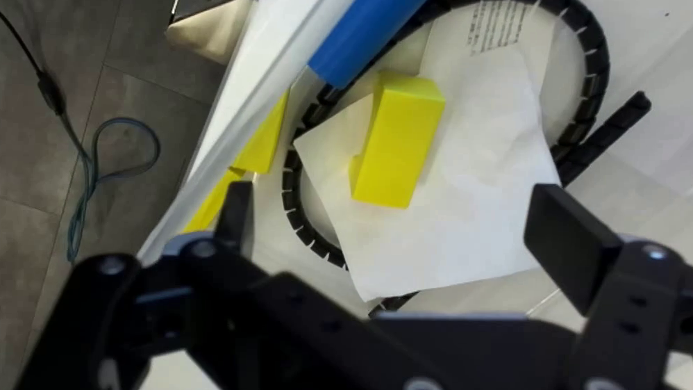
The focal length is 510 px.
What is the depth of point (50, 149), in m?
1.279
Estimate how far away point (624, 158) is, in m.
0.288
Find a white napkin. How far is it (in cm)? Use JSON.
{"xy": [434, 245], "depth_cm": 29.7}
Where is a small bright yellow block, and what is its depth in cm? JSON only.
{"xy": [410, 102], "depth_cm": 24.0}
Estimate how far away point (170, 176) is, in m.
1.332
